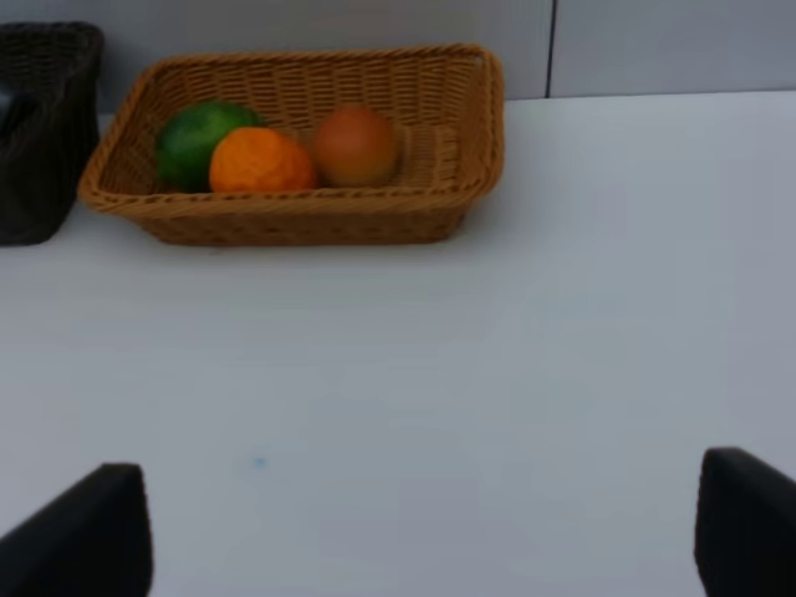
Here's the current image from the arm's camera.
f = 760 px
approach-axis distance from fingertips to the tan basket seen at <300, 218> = 39.9cm
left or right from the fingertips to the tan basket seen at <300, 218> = Left
